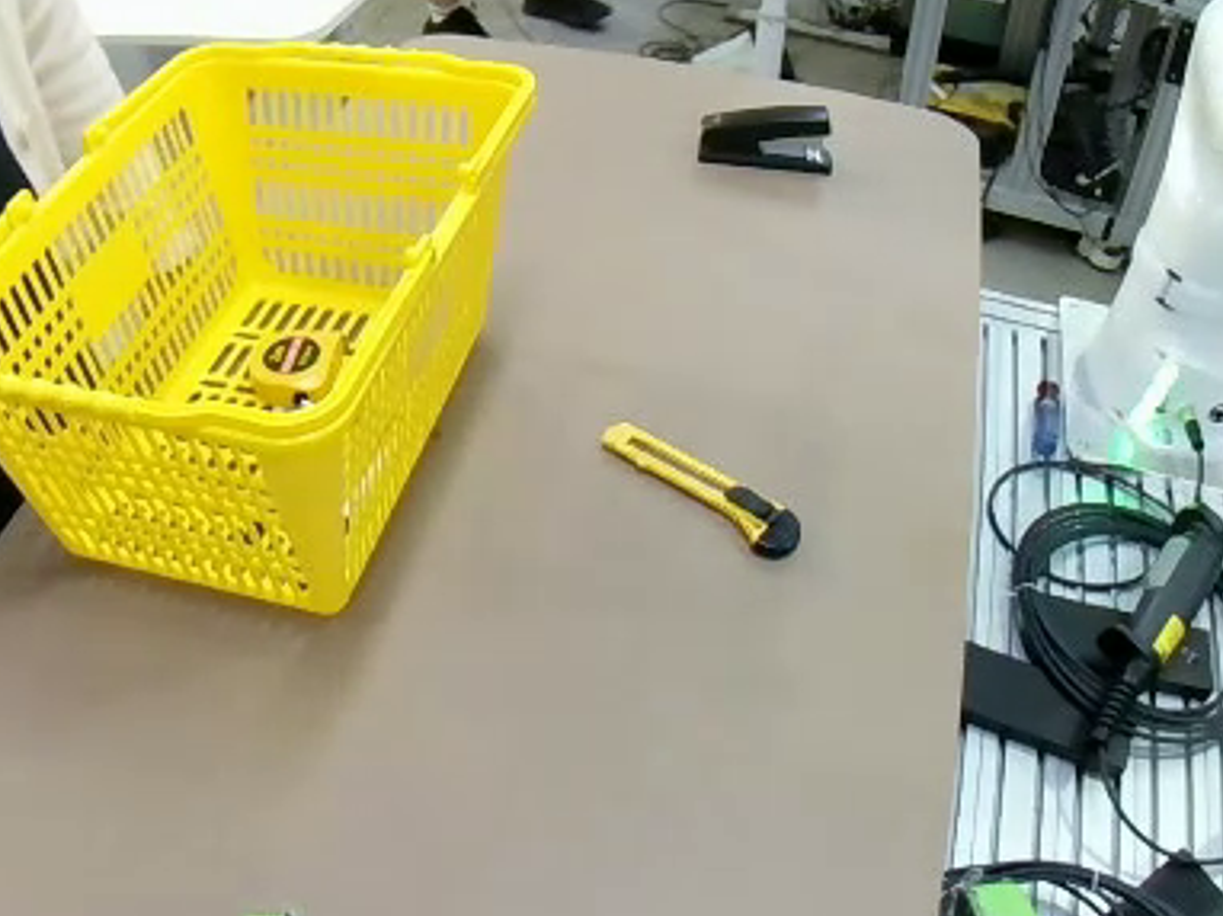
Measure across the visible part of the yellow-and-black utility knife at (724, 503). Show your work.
Physical size ≈ 14.1 cm
Edges: (607, 435), (795, 545)
Size in the image = √((795 - 607)² + (545 - 435)²) = 218 px
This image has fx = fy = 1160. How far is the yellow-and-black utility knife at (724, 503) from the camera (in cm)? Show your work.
Distance from the camera = focal length · physical size / size in the image = 1160 · 14.1 / 218 = 75.0 cm
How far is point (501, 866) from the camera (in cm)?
56.0
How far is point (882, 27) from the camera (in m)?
3.084
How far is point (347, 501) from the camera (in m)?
0.571
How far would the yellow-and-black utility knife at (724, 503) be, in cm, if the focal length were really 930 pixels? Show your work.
Distance from the camera = focal length · physical size / size in the image = 930 · 14.1 / 218 = 60.2 cm
